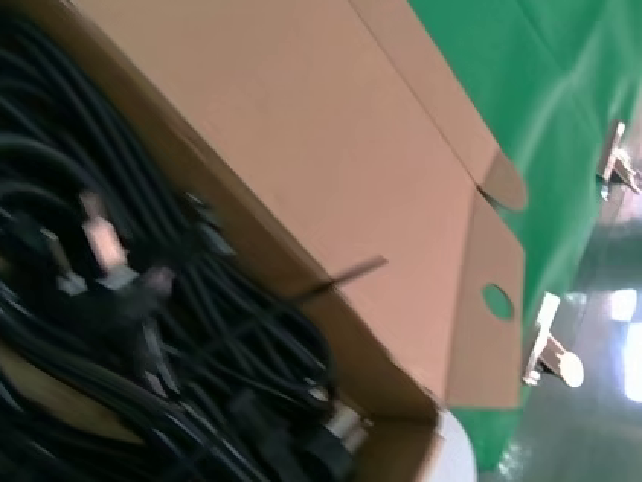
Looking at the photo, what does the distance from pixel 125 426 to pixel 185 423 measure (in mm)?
35

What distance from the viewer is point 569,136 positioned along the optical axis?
49.2 centimetres

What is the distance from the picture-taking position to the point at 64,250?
0.206 m

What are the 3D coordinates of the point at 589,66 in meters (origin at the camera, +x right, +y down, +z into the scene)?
(0.244, -0.160, 0.522)

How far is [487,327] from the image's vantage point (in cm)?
32.1

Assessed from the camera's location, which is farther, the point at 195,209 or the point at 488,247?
the point at 488,247

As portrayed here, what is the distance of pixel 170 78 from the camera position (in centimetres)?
21.1

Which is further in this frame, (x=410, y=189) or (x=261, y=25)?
(x=410, y=189)

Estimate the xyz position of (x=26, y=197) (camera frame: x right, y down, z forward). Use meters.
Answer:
(-0.094, -0.014, 0.202)

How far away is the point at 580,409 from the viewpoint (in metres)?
2.042

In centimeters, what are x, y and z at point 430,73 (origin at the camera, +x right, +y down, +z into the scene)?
(7.1, -10.7, 37.9)

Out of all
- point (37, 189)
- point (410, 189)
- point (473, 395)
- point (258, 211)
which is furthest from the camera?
point (410, 189)

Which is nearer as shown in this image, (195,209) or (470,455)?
(195,209)

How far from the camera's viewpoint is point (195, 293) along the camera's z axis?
225 mm

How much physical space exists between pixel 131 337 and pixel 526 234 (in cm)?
31.8

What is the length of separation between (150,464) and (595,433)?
2.245 meters

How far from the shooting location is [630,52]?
0.579 m

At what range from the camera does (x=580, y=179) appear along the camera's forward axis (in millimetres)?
496

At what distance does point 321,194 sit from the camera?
9.97 inches

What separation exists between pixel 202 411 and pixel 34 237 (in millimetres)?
84

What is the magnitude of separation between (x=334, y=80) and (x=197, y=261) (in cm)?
12.5

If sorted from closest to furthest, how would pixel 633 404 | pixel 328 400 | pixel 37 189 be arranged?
pixel 37 189 → pixel 328 400 → pixel 633 404

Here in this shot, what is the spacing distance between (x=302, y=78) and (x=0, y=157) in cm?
13.1
